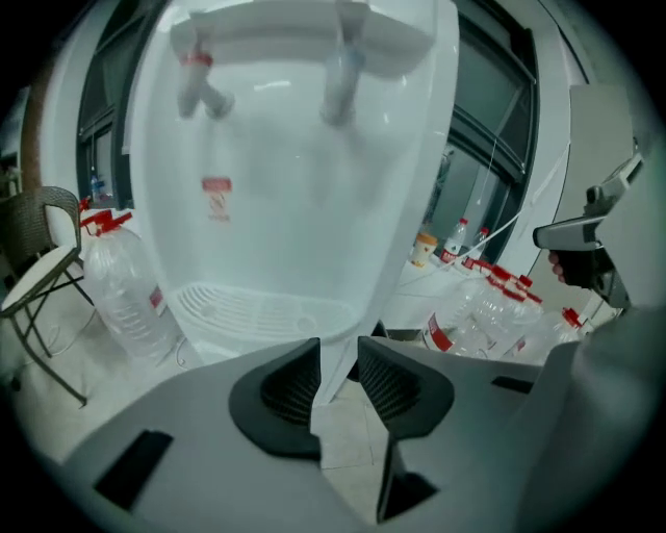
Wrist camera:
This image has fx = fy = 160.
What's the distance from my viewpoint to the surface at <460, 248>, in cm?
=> Approx. 53.4 centimetres.
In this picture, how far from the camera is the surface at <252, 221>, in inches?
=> Approx. 6.1 inches.
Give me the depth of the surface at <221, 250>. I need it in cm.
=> Approx. 16.5 centimetres.
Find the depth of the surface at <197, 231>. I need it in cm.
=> Approx. 14.8 centimetres.
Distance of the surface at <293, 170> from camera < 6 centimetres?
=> No.
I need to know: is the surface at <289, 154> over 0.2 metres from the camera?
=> No.
